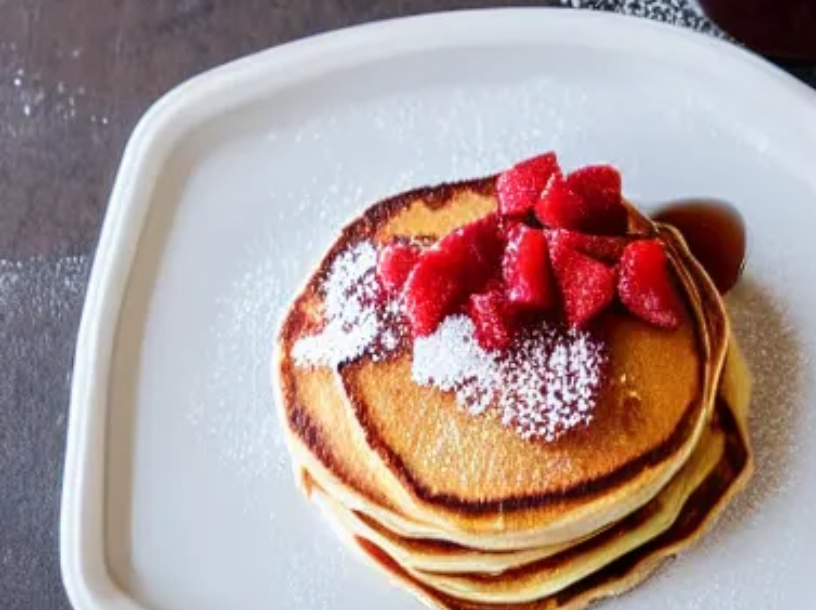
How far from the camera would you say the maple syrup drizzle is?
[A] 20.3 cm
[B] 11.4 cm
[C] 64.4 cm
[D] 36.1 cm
C
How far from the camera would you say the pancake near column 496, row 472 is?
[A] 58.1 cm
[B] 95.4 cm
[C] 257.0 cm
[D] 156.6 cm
A
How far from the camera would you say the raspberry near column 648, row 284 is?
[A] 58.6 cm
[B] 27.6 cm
A
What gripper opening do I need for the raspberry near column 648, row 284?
1.2 cm.
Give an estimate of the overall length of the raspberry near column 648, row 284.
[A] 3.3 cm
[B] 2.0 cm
B
